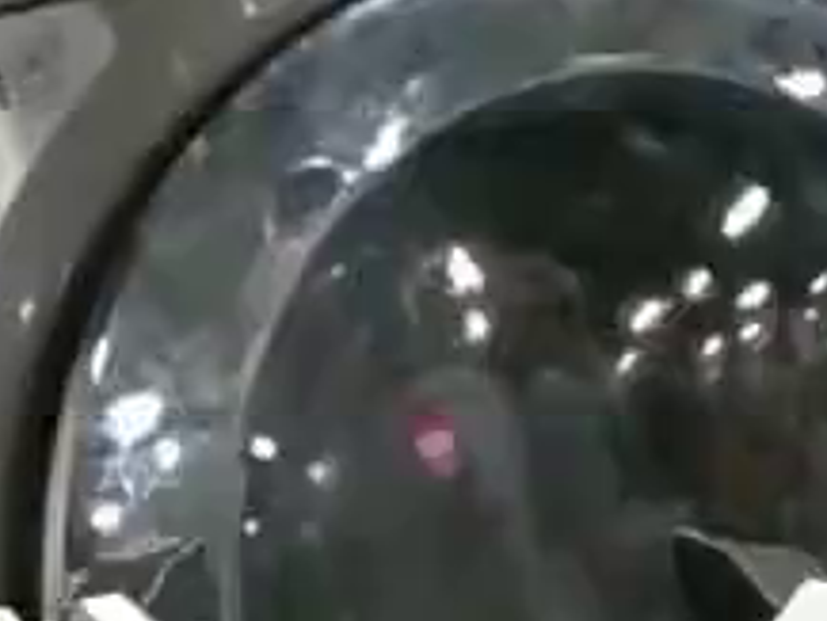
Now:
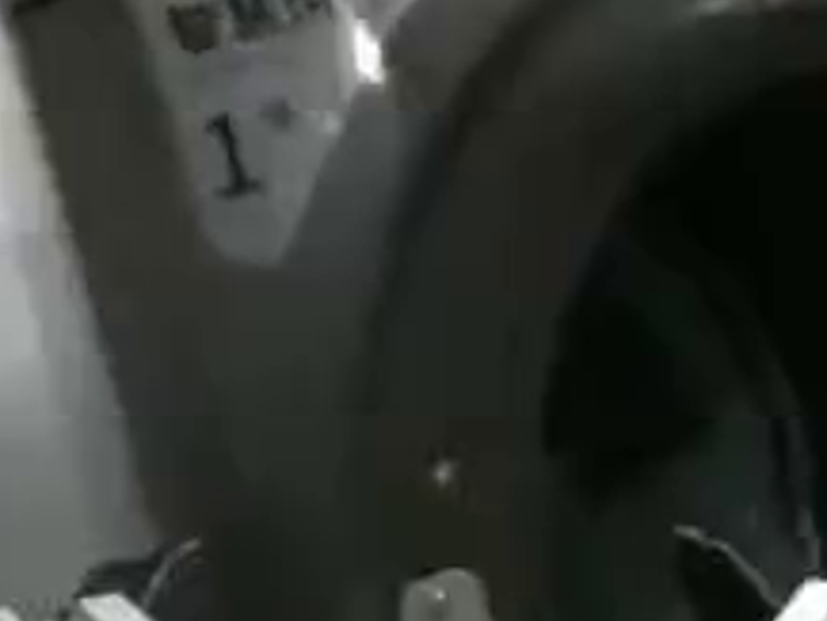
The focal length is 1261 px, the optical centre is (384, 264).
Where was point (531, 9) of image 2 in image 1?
[206, 95]
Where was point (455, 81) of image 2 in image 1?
[128, 167]
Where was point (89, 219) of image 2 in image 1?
out of view
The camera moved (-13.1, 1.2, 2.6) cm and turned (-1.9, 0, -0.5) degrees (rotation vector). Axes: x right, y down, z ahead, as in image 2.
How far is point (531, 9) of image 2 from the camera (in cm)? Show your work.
In image 1: (206, 95)
Lens distortion: small
With the camera's turn undone = (206, 95) rotated by (1.9, 0, 0.5) degrees = (207, 51)
Parallax in x = 207 − 531 = -324 px
Pixels from centre = 207 − 384 = -177 px
Depth = (focal length × move right − pixels from centre × move ahead) ÷ parallax = (1261 × (-13.1) − (-177) × 2.6) ÷ (-324) = (-16519.1 − (-460.2)) ÷ (-324) = -16058.9 ÷ (-324) = 49.6 cm
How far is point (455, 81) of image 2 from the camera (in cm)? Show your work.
In image 1: (128, 167)
Lens distortion: small
With the camera's turn undone = (128, 167) rotated by (1.9, 0, 0.5) degrees = (128, 123)
Parallax in x = 128 − 455 = -327 px
Pixels from centre = 128 − 384 = -256 px
Depth = (focal length × move right − pixels from centre × move ahead) ÷ parallax = (1261 × (-13.1) − (-256) × 2.6) ÷ (-327) = (-16519.1 − (-665.6)) ÷ (-327) = -15853.5 ÷ (-327) = 48.5 cm
